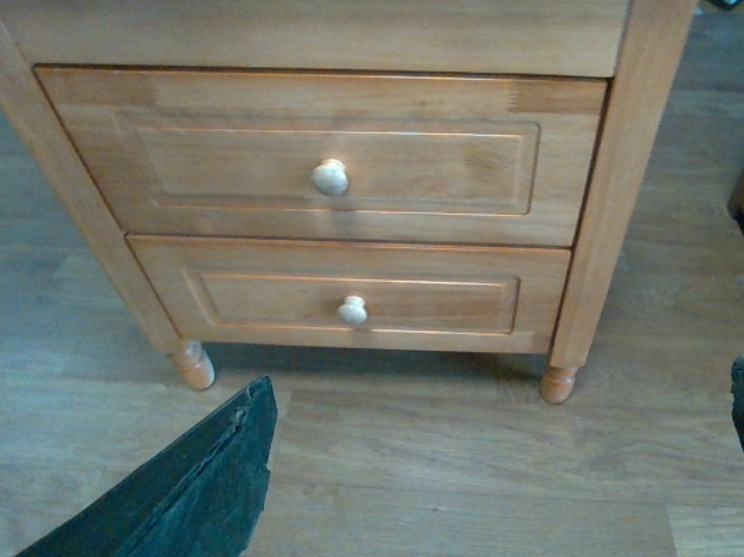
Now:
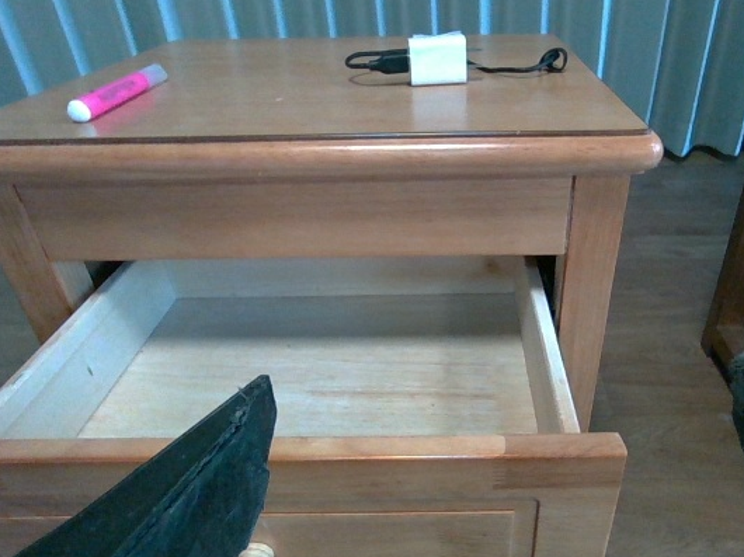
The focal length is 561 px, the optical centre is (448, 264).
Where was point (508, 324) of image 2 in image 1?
hidden
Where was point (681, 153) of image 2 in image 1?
[730, 0]
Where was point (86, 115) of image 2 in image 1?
out of view
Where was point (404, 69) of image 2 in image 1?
out of view
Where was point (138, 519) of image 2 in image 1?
on the gripper
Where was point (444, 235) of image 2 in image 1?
[476, 46]
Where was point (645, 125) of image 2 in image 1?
out of view
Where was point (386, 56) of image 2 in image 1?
out of view
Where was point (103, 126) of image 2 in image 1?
out of view
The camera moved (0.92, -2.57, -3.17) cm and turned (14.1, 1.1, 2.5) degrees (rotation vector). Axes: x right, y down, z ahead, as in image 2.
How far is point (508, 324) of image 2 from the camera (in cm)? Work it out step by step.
Match in image 1: hidden, so can't triangulate
Depth by eye ≈ 50.3 cm
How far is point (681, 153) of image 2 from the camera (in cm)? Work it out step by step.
Match in image 1: (730, 0)
Lens distortion: small
Without the rotation = (730, 0) rotated by (-14.1, -1.1, -2.5) degrees = (687, 145)
Disparity in y = 145 - 153 = -8 px, too small to triangulate
Depth by eye ≈ 172.3 cm
